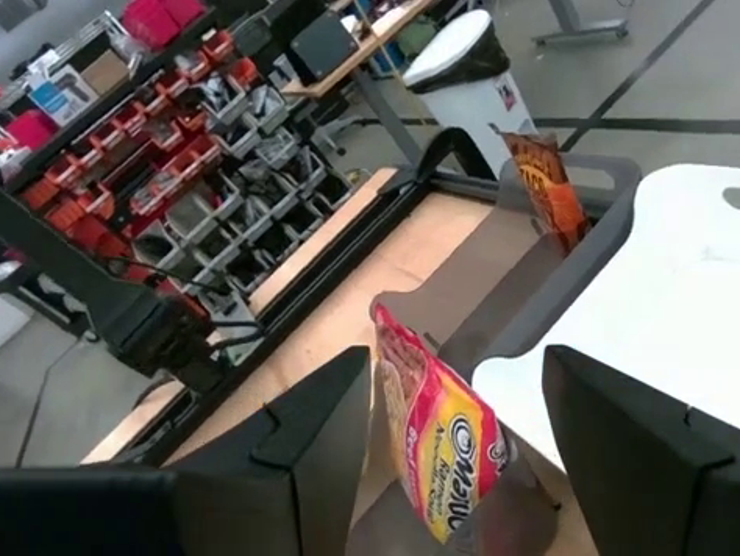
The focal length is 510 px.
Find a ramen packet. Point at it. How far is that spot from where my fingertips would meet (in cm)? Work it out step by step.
Where the fingertips would meet: pixel (455, 364), depth ≈ 10.9 cm
Ramen packet: pixel (447, 439), depth ≈ 26.1 cm
Forward = object depth − fingertip depth = 26.1 − 10.9 = 15.2 cm
Right of the fingertips ≈ 1.0 cm
Down from the fingertips ≈ 6.5 cm
Distance = √(forward² + right² + down²) = √(15.2² + 1.0² + 6.5²) = 16.6 cm
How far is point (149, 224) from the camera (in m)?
2.074
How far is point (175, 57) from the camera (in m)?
1.902
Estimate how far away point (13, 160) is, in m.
1.988
